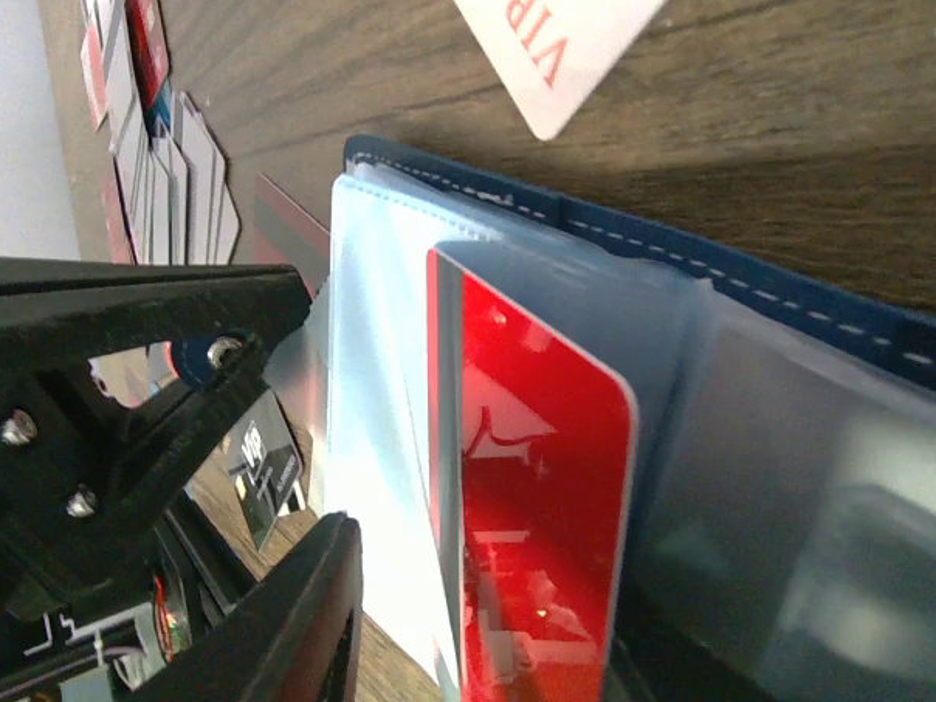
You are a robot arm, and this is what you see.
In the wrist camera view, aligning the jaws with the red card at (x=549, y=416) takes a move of 0.011 metres to the right and 0.034 metres up.
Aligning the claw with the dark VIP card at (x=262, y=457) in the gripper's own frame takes 0.069 metres to the left and 0.069 metres down.
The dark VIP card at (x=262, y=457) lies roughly 0.150 metres from the fingertips.
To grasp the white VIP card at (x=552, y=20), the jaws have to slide right.
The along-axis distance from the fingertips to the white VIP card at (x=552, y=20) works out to 0.025 metres.
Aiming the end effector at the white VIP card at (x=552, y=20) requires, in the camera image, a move up.
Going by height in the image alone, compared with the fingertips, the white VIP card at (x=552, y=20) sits higher.
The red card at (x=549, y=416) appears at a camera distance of 0.067 metres.
